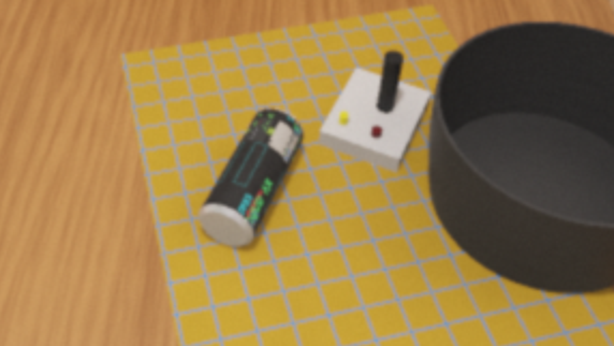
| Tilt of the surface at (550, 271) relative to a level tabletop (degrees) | 81 deg |
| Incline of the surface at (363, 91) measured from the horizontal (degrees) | 1 deg |
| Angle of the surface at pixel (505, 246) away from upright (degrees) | 7 deg |
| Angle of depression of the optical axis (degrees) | 51 deg |
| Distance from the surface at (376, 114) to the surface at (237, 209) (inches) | 8 inches |
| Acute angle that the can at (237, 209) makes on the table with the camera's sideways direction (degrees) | 70 deg |
